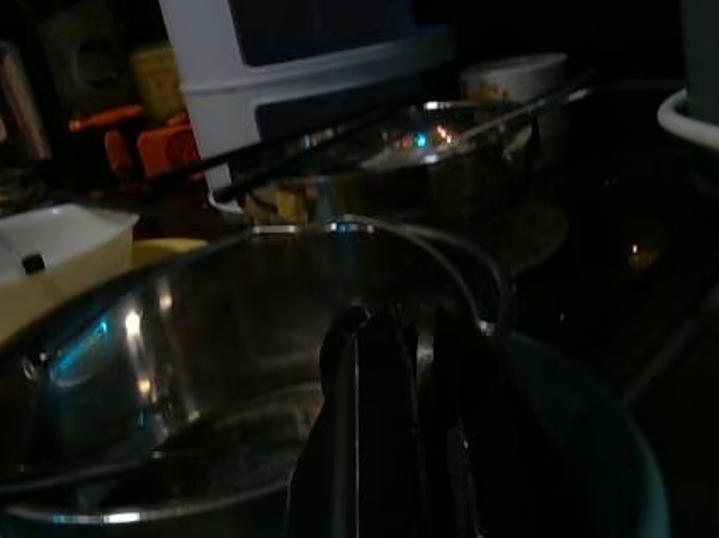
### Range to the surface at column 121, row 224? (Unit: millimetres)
Roughly 402 mm.

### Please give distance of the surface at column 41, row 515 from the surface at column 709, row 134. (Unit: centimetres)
roughly 36.6 cm

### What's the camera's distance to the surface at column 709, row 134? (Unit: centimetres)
I'd say 36.6 cm.

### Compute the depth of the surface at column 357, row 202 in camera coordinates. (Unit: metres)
Maybe 0.321 m.

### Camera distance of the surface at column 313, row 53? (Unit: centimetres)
53.4 cm from the camera.

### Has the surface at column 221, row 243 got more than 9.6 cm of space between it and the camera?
Yes

